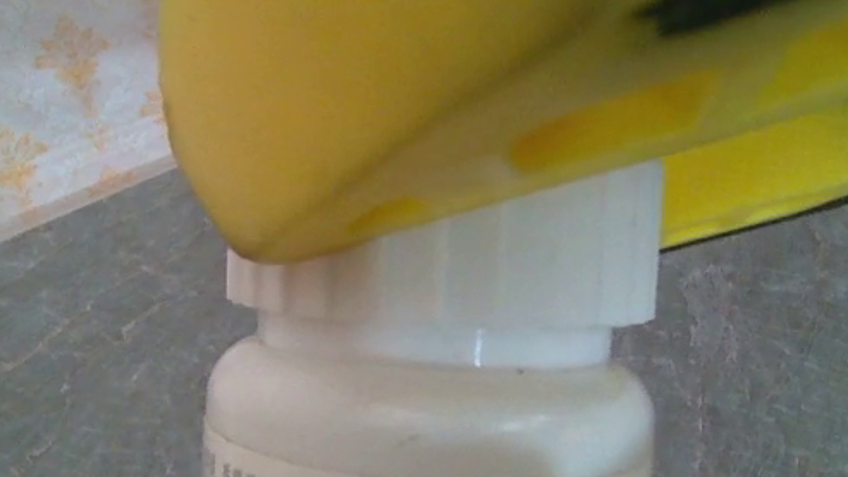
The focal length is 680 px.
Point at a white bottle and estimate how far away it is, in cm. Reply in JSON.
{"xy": [429, 439], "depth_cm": 5.4}
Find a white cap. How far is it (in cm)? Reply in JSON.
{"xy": [522, 283], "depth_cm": 5.7}
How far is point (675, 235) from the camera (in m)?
0.09
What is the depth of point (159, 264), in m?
0.47
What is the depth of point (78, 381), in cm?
38.2
